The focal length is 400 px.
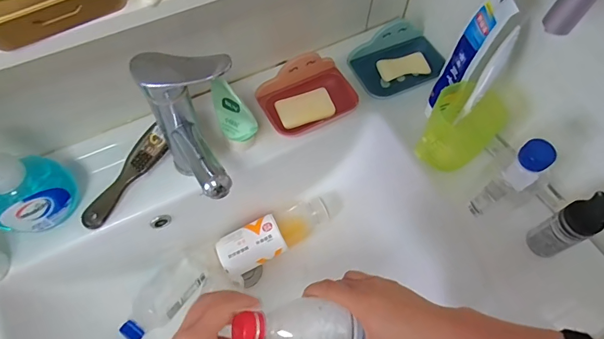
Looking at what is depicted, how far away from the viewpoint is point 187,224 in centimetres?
64.4

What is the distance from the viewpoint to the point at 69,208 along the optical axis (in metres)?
0.493

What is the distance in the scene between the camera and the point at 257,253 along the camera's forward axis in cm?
61.7

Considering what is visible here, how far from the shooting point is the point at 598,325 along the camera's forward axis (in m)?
0.549

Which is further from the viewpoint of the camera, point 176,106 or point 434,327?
point 176,106

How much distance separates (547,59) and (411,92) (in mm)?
177

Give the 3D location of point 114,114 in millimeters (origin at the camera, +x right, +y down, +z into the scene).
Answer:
(-269, -79, 575)

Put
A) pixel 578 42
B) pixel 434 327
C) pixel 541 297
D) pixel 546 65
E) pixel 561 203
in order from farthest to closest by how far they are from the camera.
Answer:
1. pixel 541 297
2. pixel 561 203
3. pixel 546 65
4. pixel 578 42
5. pixel 434 327

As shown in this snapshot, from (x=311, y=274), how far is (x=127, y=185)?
0.315 meters

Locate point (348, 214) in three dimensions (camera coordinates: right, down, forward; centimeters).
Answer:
(7.7, 7.5, 66.3)

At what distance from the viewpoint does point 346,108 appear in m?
0.577

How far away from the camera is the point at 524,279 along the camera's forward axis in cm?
60.5

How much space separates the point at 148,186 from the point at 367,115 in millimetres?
347

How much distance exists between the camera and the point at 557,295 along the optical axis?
0.578 metres

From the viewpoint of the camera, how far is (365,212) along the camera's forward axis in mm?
646

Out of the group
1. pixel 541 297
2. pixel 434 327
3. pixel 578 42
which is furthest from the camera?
pixel 541 297

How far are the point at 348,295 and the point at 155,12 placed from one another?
0.974 ft

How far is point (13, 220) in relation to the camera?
444mm

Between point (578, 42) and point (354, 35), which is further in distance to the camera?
point (354, 35)

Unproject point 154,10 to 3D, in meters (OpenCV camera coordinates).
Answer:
(-0.110, -0.119, 0.298)

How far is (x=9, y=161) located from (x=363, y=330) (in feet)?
1.313

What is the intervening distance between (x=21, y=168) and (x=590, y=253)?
694 millimetres

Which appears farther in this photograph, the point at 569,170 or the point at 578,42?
the point at 569,170
